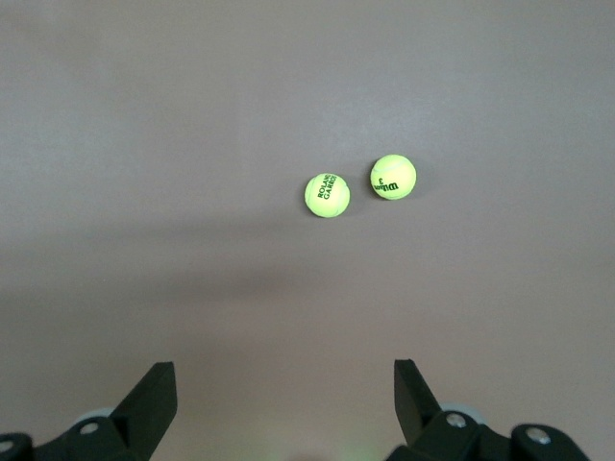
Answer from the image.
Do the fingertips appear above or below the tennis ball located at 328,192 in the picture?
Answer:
below
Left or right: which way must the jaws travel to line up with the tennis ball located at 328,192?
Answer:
right
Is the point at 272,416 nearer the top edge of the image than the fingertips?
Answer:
no
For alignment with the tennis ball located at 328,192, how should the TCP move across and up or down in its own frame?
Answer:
42 mm right, 73 mm up
